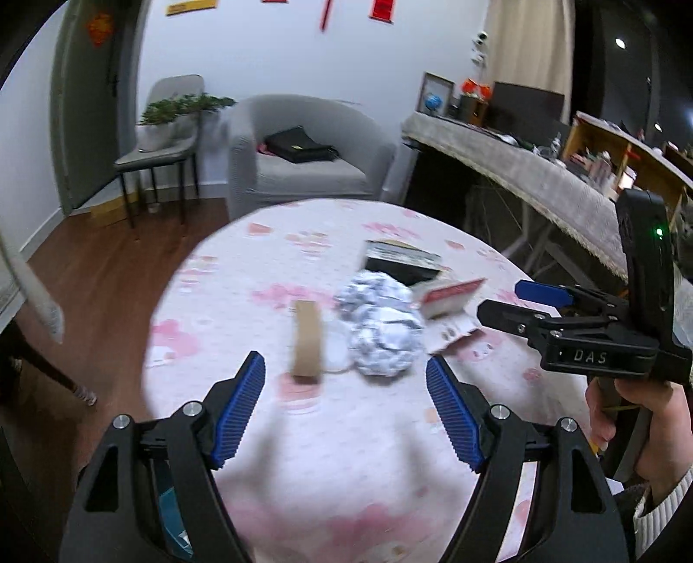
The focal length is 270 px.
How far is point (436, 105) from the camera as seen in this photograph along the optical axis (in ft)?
4.30

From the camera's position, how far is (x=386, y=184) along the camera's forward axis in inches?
69.02

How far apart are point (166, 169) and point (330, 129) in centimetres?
105.9

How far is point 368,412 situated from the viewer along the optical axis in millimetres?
168

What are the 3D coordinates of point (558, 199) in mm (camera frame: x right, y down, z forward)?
(705, -290, 633)

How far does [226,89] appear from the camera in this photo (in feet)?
3.56

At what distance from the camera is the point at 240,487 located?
0.11 m

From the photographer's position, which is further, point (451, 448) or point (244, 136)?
point (244, 136)

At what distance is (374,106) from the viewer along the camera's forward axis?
1368mm

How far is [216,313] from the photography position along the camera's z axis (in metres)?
0.21

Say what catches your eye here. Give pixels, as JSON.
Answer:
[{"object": "cardboard ring", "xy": [307, 342]}]

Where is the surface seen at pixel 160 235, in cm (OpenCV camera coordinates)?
(-96.4, -27.0, 113.0)

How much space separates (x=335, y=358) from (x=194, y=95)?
1533 mm

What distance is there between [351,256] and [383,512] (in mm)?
254

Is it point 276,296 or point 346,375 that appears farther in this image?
point 276,296

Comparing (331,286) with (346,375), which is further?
(331,286)

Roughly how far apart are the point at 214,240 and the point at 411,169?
142.4 centimetres

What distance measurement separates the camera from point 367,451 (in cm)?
14.6
